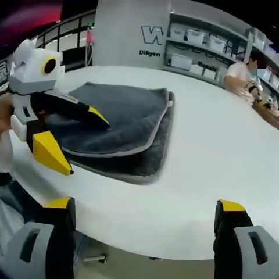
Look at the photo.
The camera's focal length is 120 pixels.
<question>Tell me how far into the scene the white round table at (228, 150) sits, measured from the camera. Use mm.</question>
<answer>226 millimeters</answer>
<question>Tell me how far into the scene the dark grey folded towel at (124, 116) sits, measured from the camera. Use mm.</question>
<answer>271 millimeters</answer>
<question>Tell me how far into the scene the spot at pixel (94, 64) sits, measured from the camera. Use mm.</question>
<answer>2705 millimeters</answer>
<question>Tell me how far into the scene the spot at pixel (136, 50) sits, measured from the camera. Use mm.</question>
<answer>2437 millimeters</answer>
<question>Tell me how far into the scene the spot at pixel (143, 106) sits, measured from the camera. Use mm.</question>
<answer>315 millimeters</answer>
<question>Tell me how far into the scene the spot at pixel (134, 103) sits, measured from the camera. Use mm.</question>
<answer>328 millimeters</answer>
